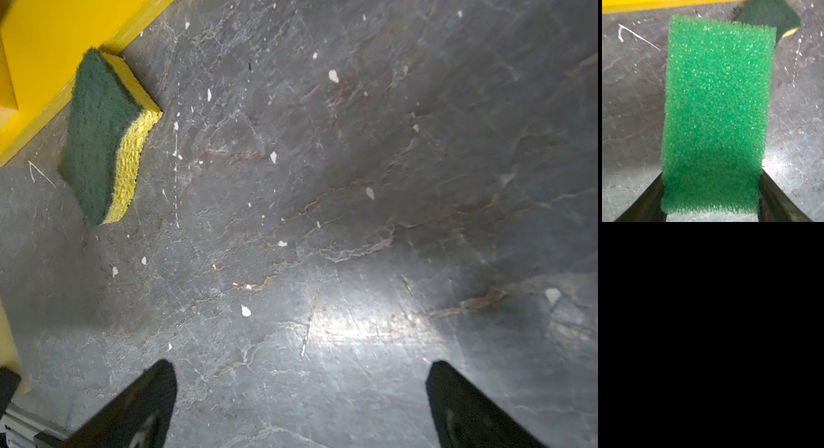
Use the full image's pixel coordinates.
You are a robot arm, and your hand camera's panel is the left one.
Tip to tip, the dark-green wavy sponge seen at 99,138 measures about 4.6 in.
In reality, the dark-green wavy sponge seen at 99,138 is 2.5 in wide.
